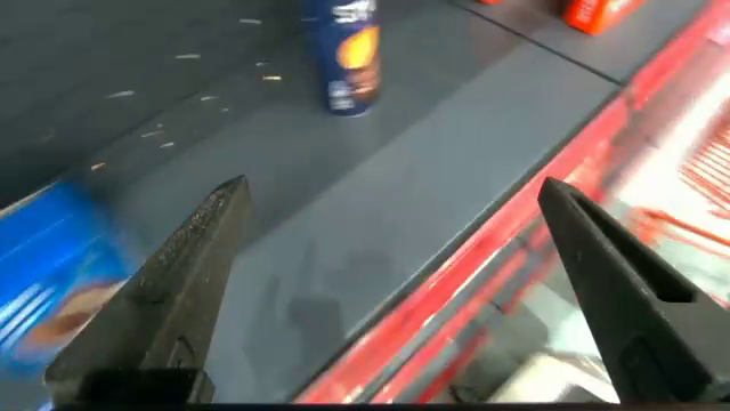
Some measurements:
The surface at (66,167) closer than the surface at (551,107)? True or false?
True

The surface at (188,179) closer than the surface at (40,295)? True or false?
False

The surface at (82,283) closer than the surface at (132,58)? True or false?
True

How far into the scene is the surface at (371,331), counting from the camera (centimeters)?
30.3 centimetres

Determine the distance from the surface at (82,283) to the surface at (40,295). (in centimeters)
2.4 centimetres

